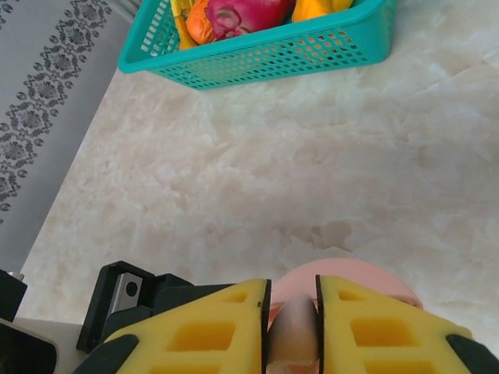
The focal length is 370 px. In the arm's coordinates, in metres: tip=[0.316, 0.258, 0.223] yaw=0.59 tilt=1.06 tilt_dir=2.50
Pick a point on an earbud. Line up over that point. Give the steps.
Earbud: at (294, 336)
Where the gripper would land: (293, 296)
Error right in the image ~ 0.003 m
Error up in the image ~ -0.010 m
Image right, in the arm's axes = (cos(yaw), sin(yaw)) = (cos(0.59), sin(0.59)) = (0.831, 0.556)
Image up, in the arm's axes = (-sin(yaw), cos(yaw)) = (-0.556, 0.831)
Move = error right * image right + error up * image up = 0.003 * (0.831, 0.556) + (-0.010) * (-0.556, 0.831) = (0.008, -0.007) m
Target = tip + move = (0.316, 0.258) + (0.008, -0.007) = (0.324, 0.251) m
Length of the move = sqrt(0.008**2 + (-0.007)**2) = 0.011 m
Lined up to begin with (within 0.02 m)? 0.011 < 0.02, so yes
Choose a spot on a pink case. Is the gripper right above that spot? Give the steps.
Pink case: at (365, 276)
Where the gripper would land: (293, 296)
Error right in the image ~ 0.012 m
Error up in the image ~ 0.007 m
Image right, in the arm's axes = (cos(yaw), sin(yaw)) = (cos(0.59), sin(0.59)) = (0.831, 0.556)
Image up, in the arm's axes = (-sin(yaw), cos(yaw)) = (-0.556, 0.831)
Move = error right * image right + error up * image up = 0.012 * (0.831, 0.556) + 0.007 * (-0.556, 0.831) = (0.006, 0.012) m
Target = tip + move = (0.316, 0.258) + (0.006, 0.012) = (0.322, 0.270) m
Length of the move = sqrt(0.006**2 + 0.012**2) = 0.013 m
Lined up (within 0.02 m)? 0.013 < 0.02, so yes
